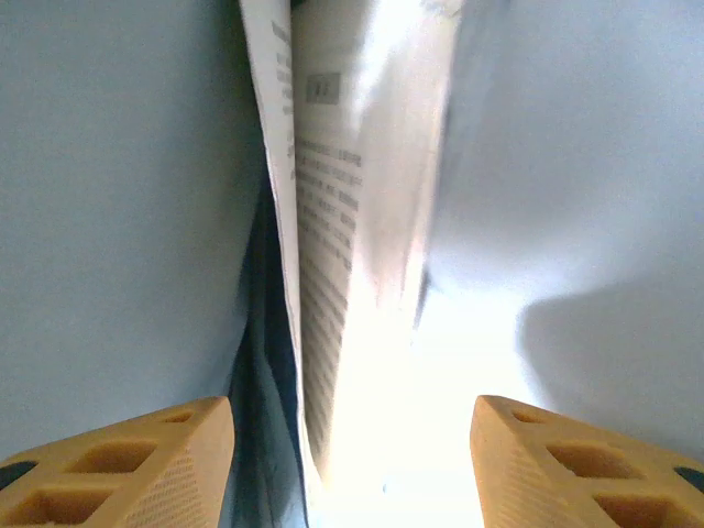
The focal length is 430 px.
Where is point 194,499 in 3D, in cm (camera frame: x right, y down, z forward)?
(-2.7, 4.1, 7.4)

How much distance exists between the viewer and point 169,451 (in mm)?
68

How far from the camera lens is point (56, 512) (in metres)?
0.061

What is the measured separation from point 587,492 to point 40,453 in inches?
3.20

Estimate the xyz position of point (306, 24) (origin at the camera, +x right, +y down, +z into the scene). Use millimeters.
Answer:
(-12, -68, 123)

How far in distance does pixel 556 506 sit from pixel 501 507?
2.3 centimetres

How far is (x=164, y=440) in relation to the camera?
7.1cm

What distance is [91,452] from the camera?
70 mm

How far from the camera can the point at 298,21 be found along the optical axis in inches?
4.96

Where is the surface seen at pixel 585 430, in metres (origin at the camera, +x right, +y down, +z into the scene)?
(0.041, 0.029, 0.074)

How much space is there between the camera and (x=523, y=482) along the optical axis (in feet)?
0.223

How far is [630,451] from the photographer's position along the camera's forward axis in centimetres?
6.8

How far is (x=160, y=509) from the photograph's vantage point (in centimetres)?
6.2

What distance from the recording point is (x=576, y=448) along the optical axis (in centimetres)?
7.2
